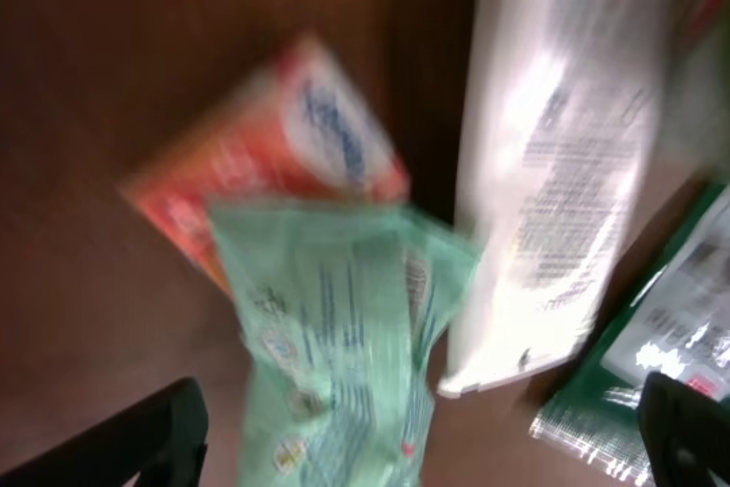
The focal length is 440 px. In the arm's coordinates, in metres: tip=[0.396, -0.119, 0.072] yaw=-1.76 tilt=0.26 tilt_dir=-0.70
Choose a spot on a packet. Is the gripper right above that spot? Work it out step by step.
Packet: at (348, 275)
Going straight down, the gripper lands at: (406, 326)
Gap right in the picture ≈ -0.017 m
Gap up in the picture ≈ 0.016 m
Picture right, in the arm's axes = (cos(yaw), sin(yaw)) = (cos(-1.76), sin(-1.76)) = (-0.188, -0.982)
Picture up, in the arm's axes = (-sin(yaw), cos(yaw)) = (0.982, -0.188)
Move = gap right · picture right + gap up · picture up = -0.017 · (-0.188, -0.982) + 0.016 · (0.982, -0.188) = (0.019, 0.014) m
Goal = tip + move = (0.396, -0.119) + (0.019, 0.014) = (0.415, -0.105) m
Distance to move = √(0.019² + 0.014²) = 0.024 m
Lined up (within 0.02 m)? 0.024 ≥ 0.02, so no
